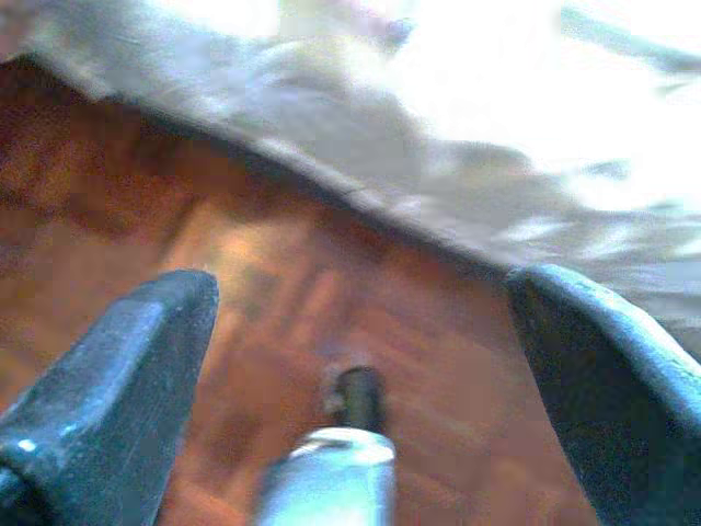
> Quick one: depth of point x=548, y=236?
Point x=548, y=236 lies at roughly 35.4 centimetres from the camera.
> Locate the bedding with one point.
x=438, y=163
